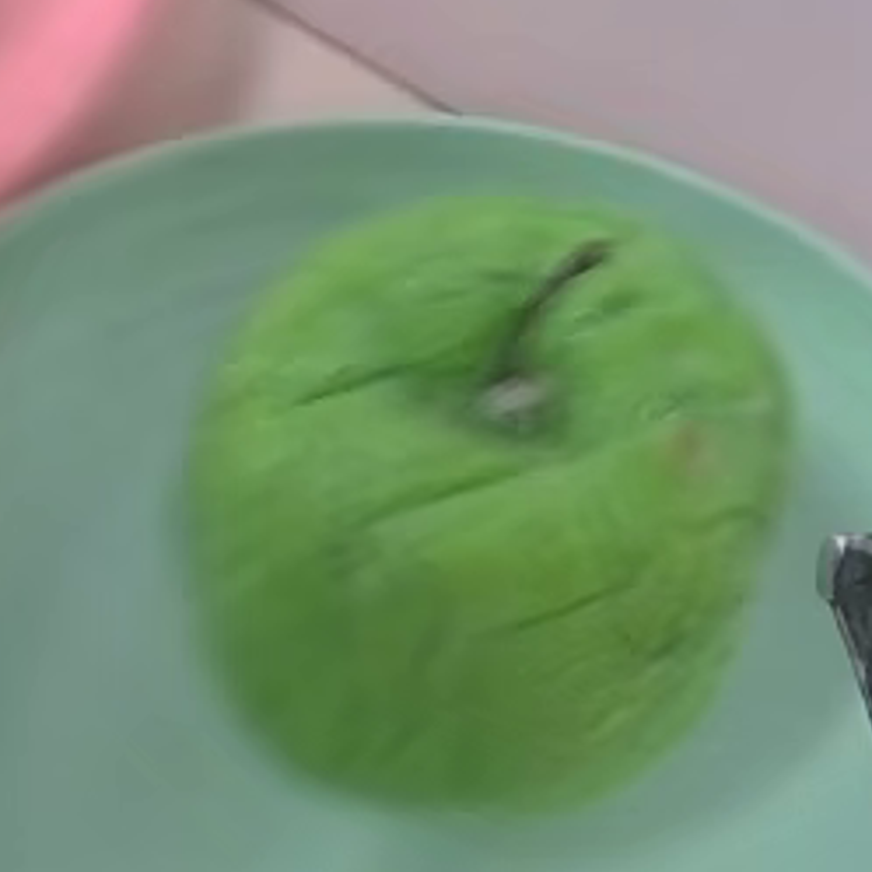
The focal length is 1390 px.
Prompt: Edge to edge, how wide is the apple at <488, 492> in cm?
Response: 7cm

